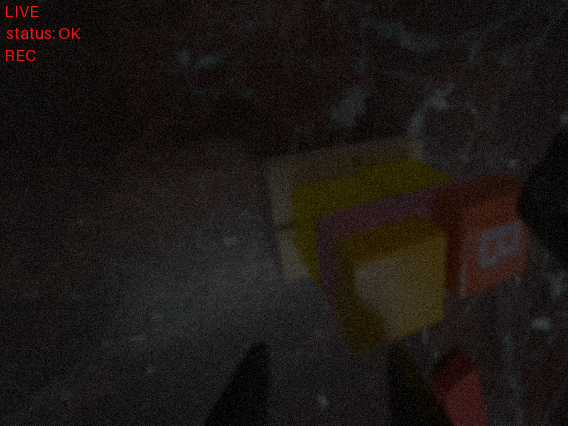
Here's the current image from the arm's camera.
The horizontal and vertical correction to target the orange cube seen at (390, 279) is 0.016 m to the right and 0.022 m up.
